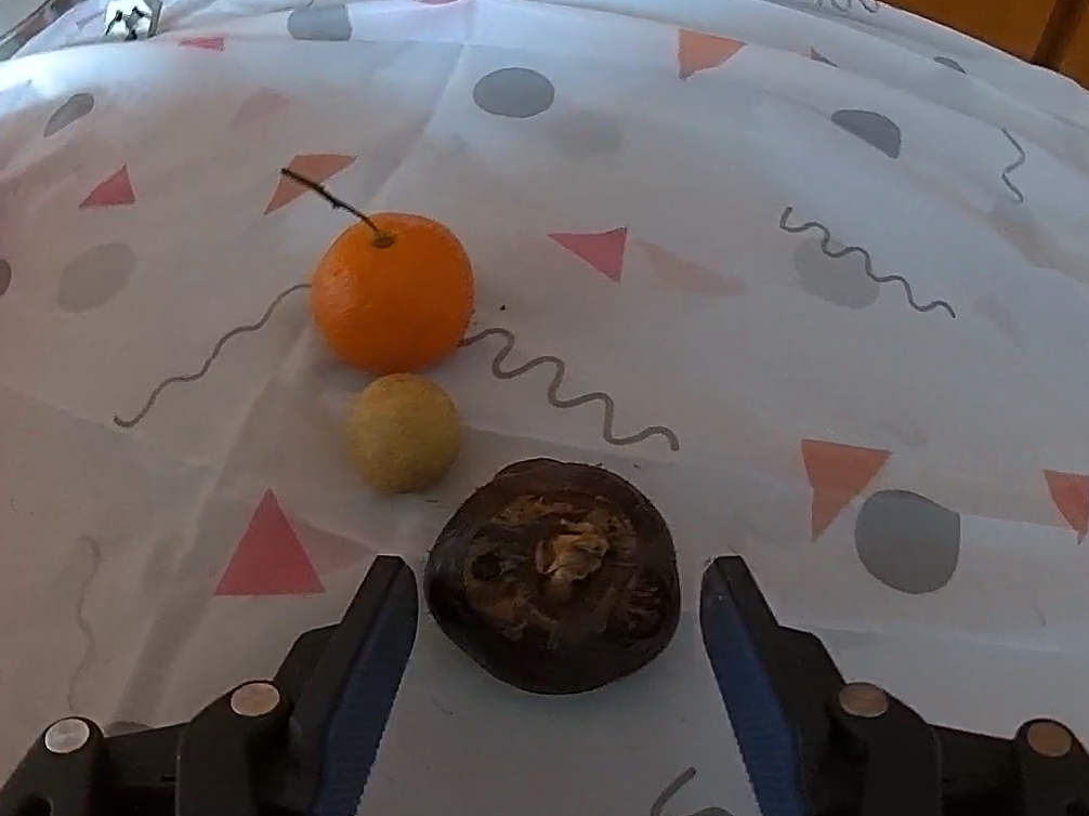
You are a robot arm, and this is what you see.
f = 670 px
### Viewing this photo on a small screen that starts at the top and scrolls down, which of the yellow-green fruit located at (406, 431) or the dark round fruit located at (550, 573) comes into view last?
the dark round fruit

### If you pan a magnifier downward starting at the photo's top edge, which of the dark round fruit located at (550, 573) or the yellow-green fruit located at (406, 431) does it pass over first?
the yellow-green fruit

